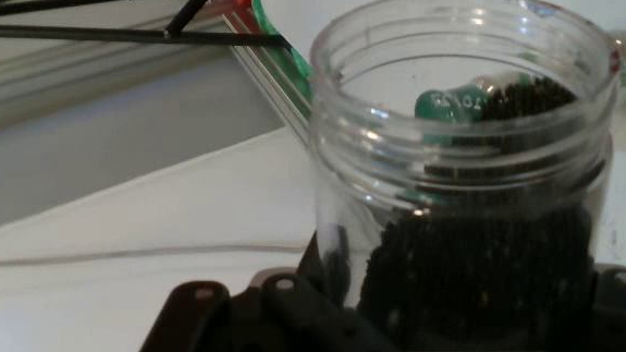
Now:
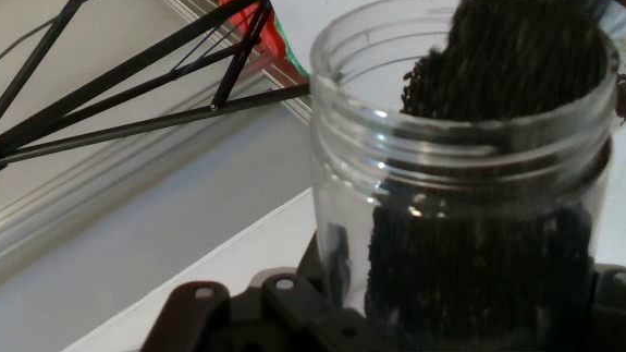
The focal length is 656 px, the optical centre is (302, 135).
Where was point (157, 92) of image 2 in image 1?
[108, 9]
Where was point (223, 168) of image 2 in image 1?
[159, 102]
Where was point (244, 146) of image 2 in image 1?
[185, 85]
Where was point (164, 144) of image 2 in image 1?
[104, 63]
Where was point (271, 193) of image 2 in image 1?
[203, 137]
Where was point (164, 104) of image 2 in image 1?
[113, 22]
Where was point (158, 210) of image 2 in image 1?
[81, 128]
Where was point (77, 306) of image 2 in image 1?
out of view
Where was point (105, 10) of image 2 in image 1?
out of view
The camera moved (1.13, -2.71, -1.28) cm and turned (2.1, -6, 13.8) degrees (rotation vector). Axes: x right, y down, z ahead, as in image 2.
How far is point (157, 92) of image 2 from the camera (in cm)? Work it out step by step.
Same point in image 1: (108, 9)
Lens distortion: small
Without the rotation = (108, 9) rotated by (-2.1, 6, -13.8) degrees = (160, 77)
Parallax in y = 77 - 92 = -15 px
Pixels from centre = 77 - 135 = -58 px
Depth = (focal length × move down - pixels from centre × move ahead) / parallax = (656 × (-2.71) - (-58) × (-1.28)) / (-15) = (-1777.76 - 74.24) / (-15) = -1852 / (-15) = 123.5 cm
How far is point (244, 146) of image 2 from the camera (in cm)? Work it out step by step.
Same point in image 1: (185, 85)
Lens distortion: small
Without the rotation = (185, 85) rotated by (-2.1, 6, -13.8) degrees = (249, 130)
Parallax in y = 130 - 146 = -16 px
Pixels from centre = 130 - 135 = -5 px
Depth = (focal length × move down - pixels from centre × move ahead) / parallax = (656 × (-2.71) - (-5) × (-1.28)) / (-16) = (-1777.76 - 6.4) / (-16) = -1784.16 / (-16) = 111.5 cm
